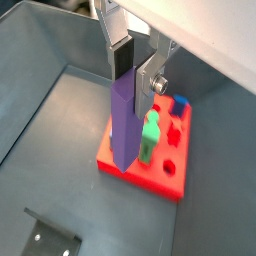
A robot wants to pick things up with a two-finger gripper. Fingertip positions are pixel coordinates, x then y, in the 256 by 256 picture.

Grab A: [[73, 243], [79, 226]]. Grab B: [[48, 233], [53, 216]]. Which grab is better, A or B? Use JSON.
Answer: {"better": "B", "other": "off_balance"}

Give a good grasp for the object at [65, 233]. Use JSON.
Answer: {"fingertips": [[51, 235], [58, 218]]}

